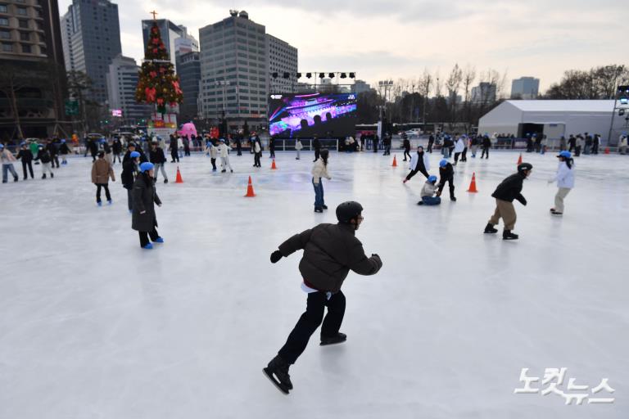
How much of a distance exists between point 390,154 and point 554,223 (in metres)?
18.2

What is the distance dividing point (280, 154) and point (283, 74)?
21.0 ft

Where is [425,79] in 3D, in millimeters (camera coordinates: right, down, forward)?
(20847, -24386, 67562)

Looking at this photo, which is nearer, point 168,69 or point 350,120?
point 350,120

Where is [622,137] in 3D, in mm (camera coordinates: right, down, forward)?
(22286, -5252, 26062)

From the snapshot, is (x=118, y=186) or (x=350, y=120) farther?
(x=350, y=120)

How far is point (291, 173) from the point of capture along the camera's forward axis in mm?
15578

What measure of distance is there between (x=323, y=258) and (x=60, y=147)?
82.2 feet

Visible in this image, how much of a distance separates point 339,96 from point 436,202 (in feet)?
65.1

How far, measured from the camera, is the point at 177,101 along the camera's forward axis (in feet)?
115

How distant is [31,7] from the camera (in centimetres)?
5172

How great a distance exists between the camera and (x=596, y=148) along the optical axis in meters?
25.3

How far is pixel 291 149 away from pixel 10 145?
80.3 feet

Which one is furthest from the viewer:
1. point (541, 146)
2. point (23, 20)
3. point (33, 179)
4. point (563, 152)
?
point (23, 20)

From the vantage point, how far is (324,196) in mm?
10625

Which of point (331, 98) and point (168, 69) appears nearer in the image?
point (331, 98)

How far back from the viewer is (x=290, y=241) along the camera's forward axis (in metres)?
2.79

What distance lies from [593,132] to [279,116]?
27.4 metres

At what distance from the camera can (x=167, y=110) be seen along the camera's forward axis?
124 feet

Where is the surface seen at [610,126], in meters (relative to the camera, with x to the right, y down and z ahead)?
(25.52, -7.17, 31.00)

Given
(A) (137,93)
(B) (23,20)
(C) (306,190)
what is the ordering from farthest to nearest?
(B) (23,20) → (A) (137,93) → (C) (306,190)

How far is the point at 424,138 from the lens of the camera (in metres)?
42.2

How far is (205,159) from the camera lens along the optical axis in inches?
867
